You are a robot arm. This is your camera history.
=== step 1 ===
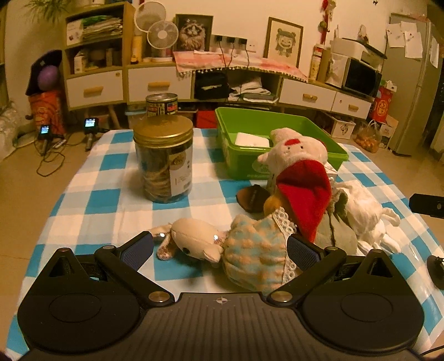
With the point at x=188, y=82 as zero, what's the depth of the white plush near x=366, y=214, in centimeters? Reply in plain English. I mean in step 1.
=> Around -80.9 cm, I think.
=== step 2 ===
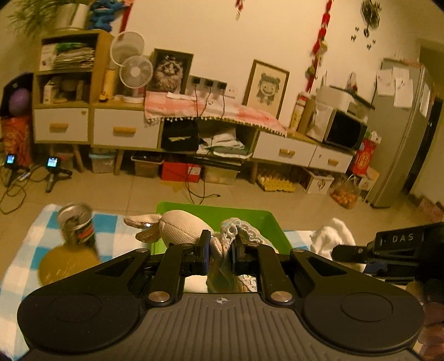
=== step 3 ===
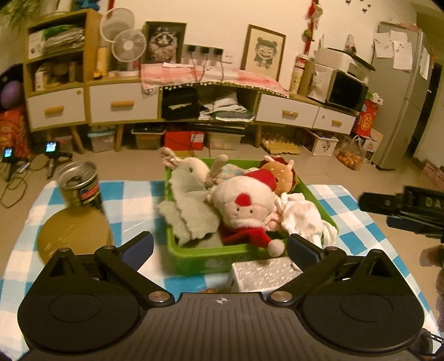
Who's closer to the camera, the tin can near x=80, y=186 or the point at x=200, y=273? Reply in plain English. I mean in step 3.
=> The tin can near x=80, y=186 is closer to the camera.
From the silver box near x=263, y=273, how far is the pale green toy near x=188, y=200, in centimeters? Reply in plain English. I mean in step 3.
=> Roughly 13.7 cm.
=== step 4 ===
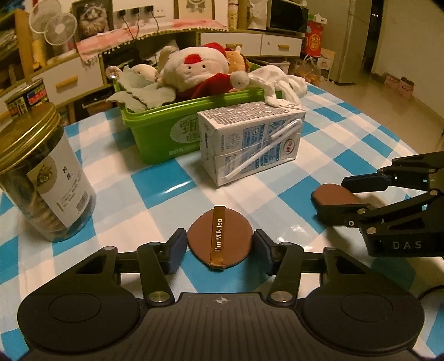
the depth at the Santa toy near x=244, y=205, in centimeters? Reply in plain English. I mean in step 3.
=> About 23.9 cm from the camera.
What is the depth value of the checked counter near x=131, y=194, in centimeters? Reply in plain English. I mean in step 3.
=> About 36.1 cm.
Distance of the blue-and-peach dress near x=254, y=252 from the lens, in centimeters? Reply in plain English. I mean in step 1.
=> Somewhere near 17.0 cm.
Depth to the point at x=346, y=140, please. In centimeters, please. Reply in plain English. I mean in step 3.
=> About 147.5 cm from the camera.
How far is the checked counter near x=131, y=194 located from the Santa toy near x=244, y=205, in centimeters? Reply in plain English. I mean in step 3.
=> Just about 23.0 cm.
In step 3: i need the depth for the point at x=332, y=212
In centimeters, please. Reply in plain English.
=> I'd say 41.9 cm.
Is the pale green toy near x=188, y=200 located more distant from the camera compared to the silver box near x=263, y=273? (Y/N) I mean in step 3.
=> Y
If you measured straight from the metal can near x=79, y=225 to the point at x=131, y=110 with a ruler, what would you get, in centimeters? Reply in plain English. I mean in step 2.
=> roughly 86.1 cm
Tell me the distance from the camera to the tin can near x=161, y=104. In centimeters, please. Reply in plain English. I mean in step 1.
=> 28.6 cm or so.
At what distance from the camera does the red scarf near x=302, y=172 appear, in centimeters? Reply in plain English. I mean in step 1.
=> About 21.1 cm from the camera.
